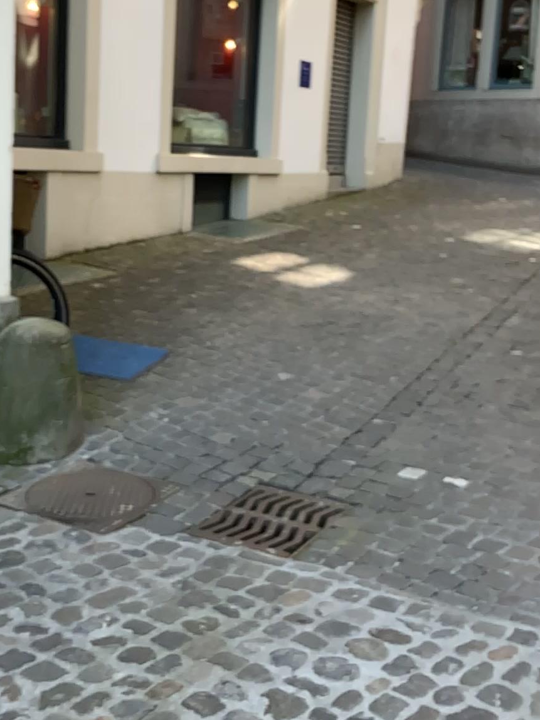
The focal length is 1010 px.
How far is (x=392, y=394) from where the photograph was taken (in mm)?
4860

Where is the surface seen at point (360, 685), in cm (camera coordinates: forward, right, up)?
(253, 22, -79)

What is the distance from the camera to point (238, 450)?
416cm

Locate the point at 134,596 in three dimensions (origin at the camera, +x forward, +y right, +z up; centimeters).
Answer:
(297, -39, -68)

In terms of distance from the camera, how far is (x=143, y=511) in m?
3.63

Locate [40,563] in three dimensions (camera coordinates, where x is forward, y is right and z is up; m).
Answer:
(3.17, -0.71, -0.63)

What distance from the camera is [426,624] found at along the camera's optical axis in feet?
9.31

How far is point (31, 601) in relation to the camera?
115 inches

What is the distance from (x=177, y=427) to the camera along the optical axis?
438 cm

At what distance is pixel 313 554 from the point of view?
3.33 metres

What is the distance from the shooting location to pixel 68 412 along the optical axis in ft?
14.2

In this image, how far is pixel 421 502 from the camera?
12.1 feet
